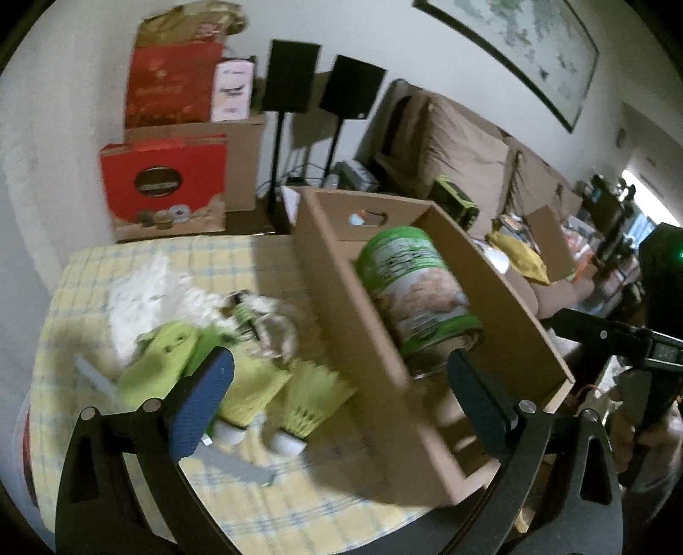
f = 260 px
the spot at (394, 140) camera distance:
100.2 centimetres
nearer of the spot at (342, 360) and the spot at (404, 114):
The spot at (342, 360)
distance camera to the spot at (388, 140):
101.2 centimetres
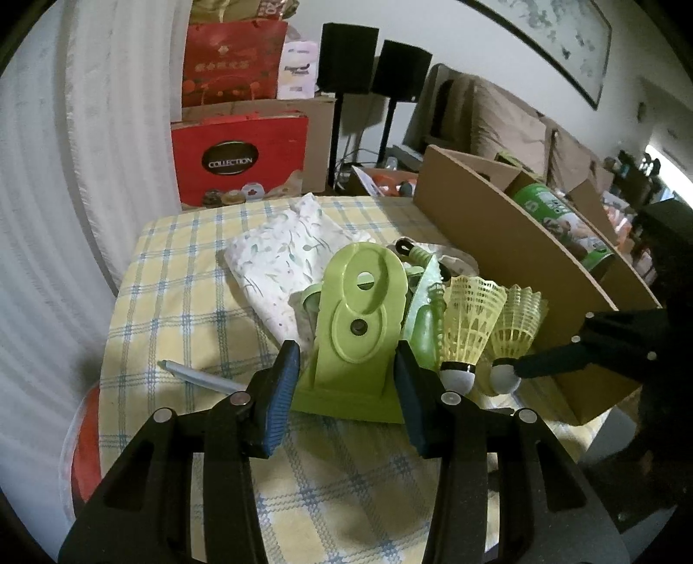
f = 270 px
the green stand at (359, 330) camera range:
11.1 centimetres
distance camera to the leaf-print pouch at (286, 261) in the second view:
21.4 centimetres
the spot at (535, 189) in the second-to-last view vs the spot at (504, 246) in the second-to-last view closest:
The spot at (504, 246) in the second-to-last view
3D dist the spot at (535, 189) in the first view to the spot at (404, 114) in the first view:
91.7 centimetres
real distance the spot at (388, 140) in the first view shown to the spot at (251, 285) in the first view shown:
96.9 centimetres
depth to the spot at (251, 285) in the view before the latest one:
31.2 centimetres
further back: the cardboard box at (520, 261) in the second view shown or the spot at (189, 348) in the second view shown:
The cardboard box at (520, 261) in the second view shown
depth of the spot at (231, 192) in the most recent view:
52.8 centimetres
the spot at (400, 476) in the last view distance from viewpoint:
12.5 centimetres
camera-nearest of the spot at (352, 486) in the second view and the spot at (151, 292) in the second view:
The spot at (352, 486) in the second view
